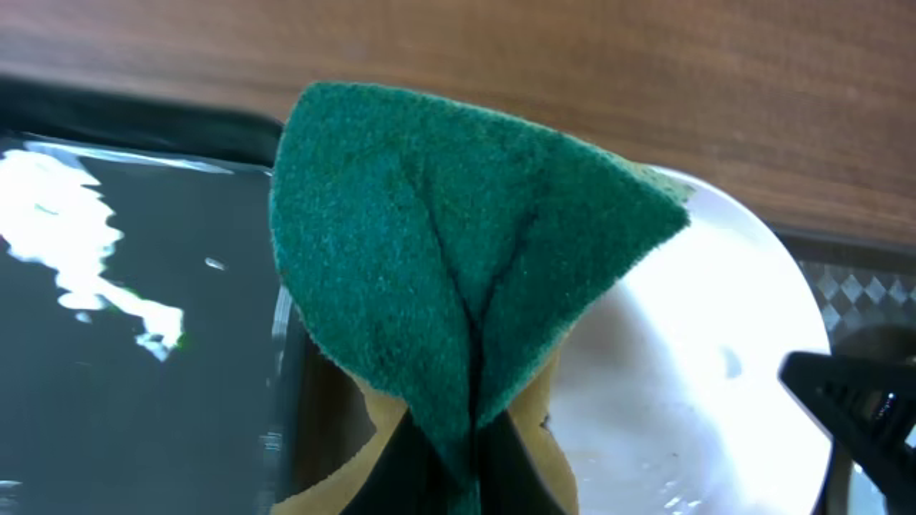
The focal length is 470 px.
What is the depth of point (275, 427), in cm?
17.7
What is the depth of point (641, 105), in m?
0.244
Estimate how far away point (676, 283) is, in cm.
21.2
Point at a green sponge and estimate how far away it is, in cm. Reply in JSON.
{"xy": [463, 222], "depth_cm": 8.0}
